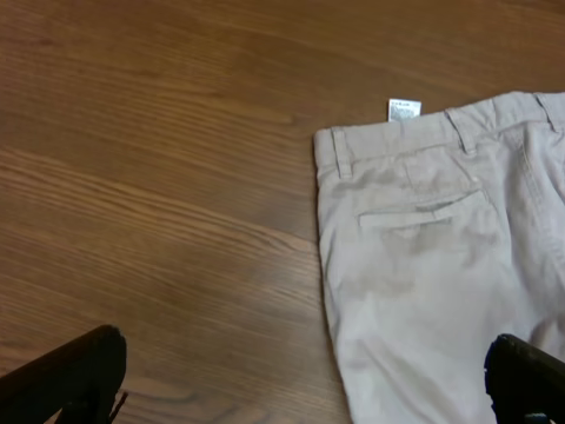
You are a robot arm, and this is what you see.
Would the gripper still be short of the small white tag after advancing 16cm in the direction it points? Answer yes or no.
Yes
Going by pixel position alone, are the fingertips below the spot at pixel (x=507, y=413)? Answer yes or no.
No
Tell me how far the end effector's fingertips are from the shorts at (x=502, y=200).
Approx. 38.8cm
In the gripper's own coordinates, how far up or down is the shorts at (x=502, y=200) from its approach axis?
Down 9.9cm
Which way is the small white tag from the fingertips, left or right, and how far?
Right 10.5cm
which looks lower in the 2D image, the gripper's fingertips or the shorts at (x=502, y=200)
The gripper's fingertips
